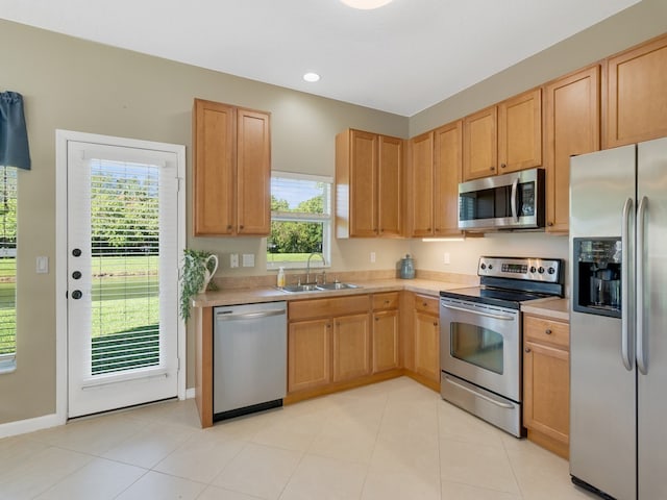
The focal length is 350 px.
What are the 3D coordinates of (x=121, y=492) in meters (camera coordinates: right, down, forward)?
(-1.16, 1.33, 1.92)

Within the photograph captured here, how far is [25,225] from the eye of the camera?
2.51m

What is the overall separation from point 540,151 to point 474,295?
3.95 feet

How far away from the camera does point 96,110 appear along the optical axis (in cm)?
272

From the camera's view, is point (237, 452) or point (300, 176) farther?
point (300, 176)

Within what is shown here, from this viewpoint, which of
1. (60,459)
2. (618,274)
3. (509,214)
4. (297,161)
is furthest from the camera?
(297,161)

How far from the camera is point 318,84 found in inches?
135

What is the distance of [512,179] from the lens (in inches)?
109

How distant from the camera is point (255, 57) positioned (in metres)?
2.96

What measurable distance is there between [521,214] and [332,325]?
1795 millimetres

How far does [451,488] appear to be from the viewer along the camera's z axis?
77.2 inches

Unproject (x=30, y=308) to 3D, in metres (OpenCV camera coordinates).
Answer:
(-2.19, 0.43, 2.53)

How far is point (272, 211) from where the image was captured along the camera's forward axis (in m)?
3.50

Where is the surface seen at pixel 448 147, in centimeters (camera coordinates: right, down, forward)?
(113, -101, 345)

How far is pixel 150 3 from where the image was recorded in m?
2.29

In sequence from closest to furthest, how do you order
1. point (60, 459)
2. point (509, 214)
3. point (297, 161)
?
1. point (60, 459)
2. point (509, 214)
3. point (297, 161)

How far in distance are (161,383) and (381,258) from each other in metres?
2.56

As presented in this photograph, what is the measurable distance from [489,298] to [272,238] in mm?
2052

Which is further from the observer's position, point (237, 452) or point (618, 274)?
point (237, 452)

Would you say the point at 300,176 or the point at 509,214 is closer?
the point at 509,214

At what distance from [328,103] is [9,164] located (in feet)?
8.98

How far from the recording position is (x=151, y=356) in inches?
116

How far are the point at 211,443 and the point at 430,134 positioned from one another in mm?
3368
